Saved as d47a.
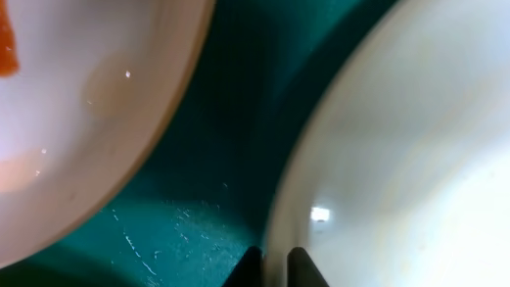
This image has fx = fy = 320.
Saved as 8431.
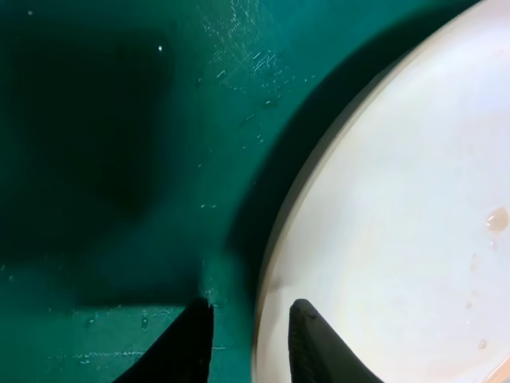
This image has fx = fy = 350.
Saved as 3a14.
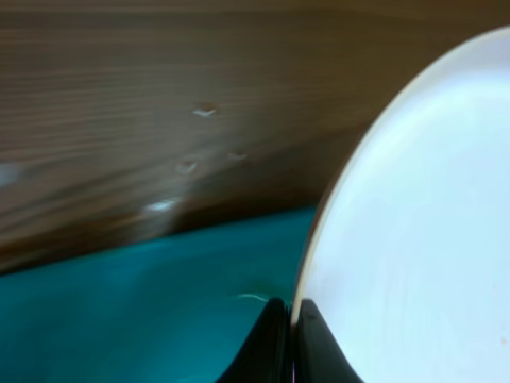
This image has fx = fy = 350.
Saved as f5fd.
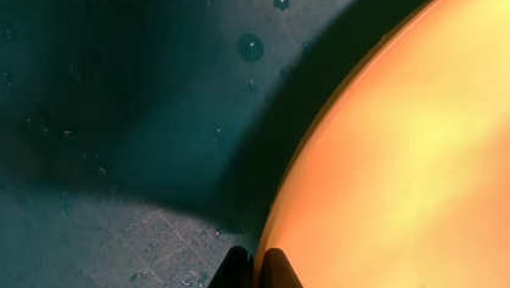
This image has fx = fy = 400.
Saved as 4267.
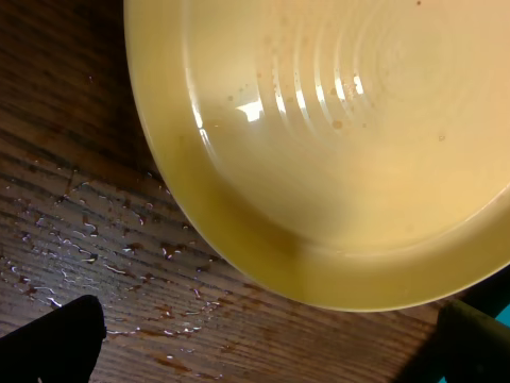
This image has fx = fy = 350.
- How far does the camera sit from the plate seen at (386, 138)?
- 13.5 cm.
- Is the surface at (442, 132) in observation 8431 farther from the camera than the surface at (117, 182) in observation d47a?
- Yes.
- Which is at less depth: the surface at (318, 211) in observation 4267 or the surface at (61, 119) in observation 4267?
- The surface at (61, 119) in observation 4267.
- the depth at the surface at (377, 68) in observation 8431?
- 9.4 cm.
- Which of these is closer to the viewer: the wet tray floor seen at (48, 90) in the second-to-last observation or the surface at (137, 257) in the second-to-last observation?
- The wet tray floor seen at (48, 90) in the second-to-last observation.
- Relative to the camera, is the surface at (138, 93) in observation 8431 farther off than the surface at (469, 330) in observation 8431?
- No.
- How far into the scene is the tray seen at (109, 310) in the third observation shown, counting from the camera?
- 23.3 cm.
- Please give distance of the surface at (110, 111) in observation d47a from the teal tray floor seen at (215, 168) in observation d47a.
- 3.1 cm.
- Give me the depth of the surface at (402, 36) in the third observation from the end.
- 32.8 cm.
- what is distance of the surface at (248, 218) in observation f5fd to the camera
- 10.7 cm.
